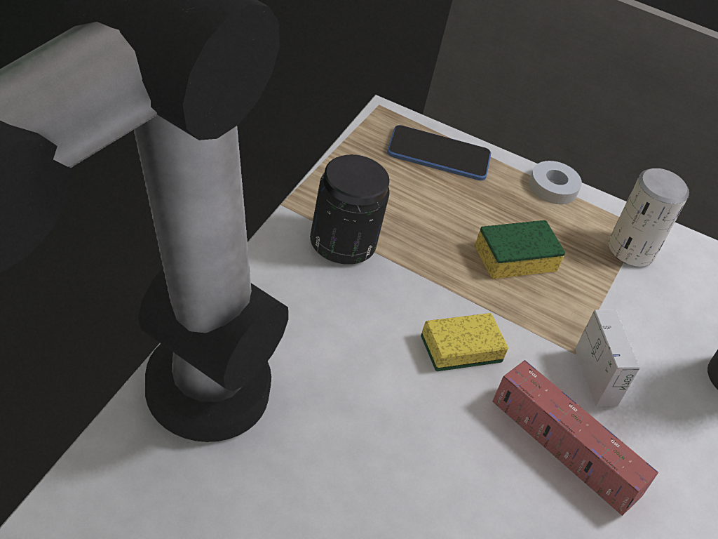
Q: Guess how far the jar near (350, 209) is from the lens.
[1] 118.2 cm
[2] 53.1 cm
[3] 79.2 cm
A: 1
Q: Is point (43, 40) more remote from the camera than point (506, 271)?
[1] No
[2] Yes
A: 2
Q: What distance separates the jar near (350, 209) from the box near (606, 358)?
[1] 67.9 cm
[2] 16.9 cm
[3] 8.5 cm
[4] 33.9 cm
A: 4
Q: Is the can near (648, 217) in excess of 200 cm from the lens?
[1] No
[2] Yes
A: 1
